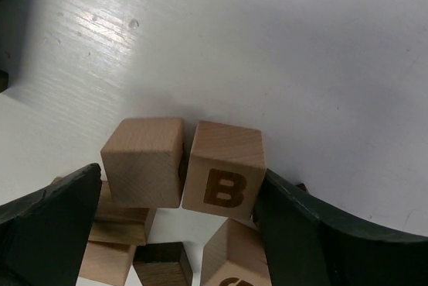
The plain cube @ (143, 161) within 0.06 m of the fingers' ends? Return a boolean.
true

